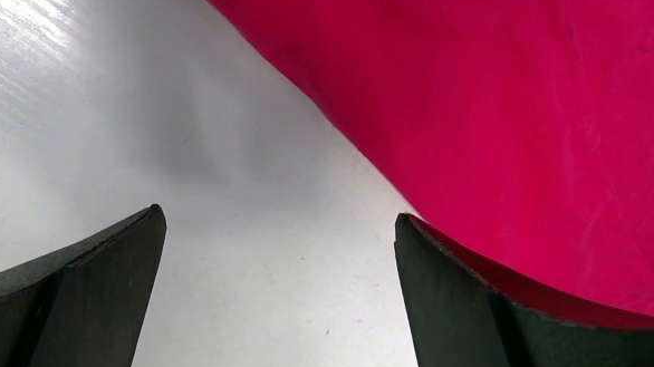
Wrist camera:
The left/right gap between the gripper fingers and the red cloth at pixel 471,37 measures 86 millimetres to the right.
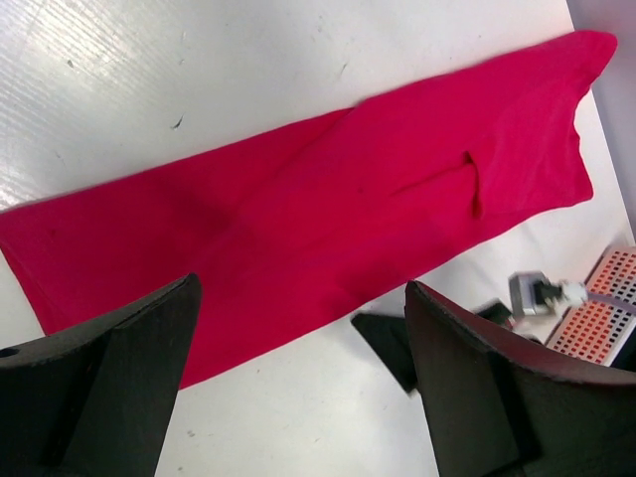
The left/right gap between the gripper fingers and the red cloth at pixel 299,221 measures 11 millimetres to the left.
